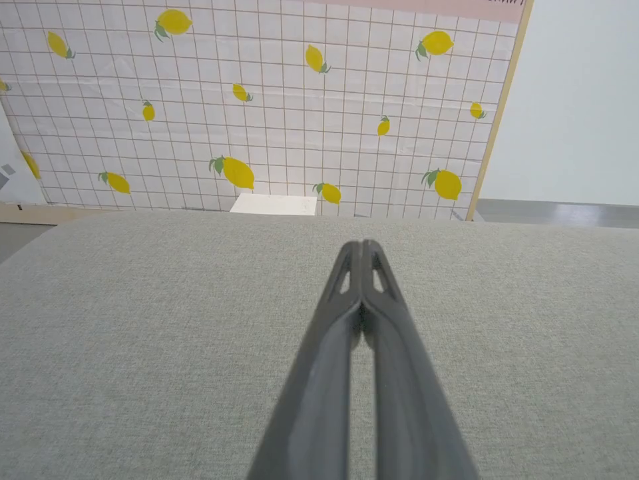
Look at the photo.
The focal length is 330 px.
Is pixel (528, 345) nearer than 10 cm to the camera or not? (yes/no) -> No.
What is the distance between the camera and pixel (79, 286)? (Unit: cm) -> 32.0 cm.
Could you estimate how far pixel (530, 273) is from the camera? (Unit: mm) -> 324 mm.
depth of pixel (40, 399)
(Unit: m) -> 0.221 m.
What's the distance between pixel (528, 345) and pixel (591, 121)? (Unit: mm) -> 1090 mm.
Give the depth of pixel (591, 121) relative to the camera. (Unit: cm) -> 94.1 cm.
